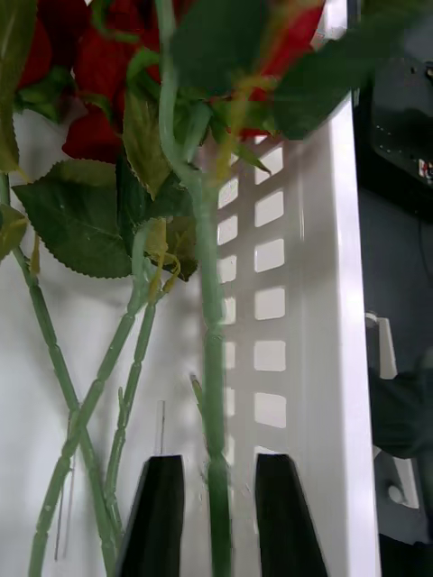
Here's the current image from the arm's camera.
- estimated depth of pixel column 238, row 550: 17 centimeters
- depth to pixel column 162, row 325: 21 centimeters
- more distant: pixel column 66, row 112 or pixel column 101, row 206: pixel column 66, row 112
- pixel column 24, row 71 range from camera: 16 centimeters
